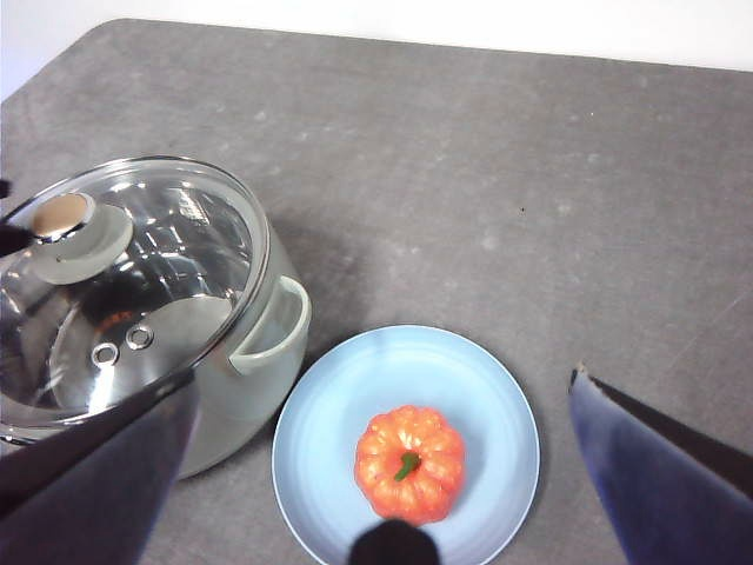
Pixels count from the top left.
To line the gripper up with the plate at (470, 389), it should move 7.0cm to the right and 16.8cm down.
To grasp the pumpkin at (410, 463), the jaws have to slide right.
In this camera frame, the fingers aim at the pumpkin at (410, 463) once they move down.
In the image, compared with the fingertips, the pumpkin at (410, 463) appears lower.
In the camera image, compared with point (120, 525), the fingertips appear higher.
